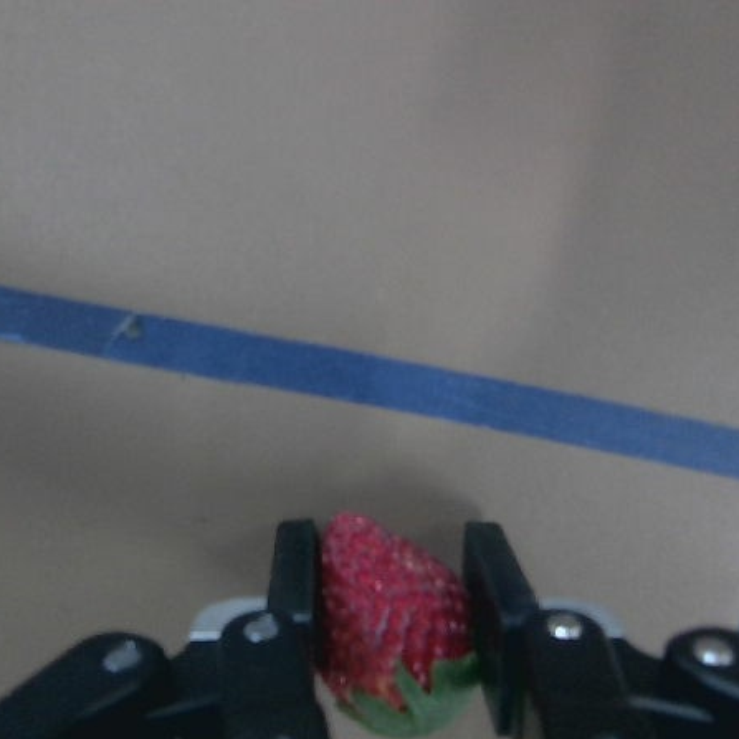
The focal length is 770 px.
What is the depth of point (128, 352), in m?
0.141
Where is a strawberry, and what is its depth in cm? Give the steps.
Location: (397, 660)
Endpoints: (395, 736), (401, 538)
Span in pixels = √((401 − 395)² + (736 − 538)²) = 198 px
Physical span ≈ 3.4 cm
Distance from the camera = focal length × physical span ÷ span in pixels = 770 × 3.4 ÷ 198 = 13.2 cm
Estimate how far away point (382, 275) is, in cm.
13.8
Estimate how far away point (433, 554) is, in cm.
15.5
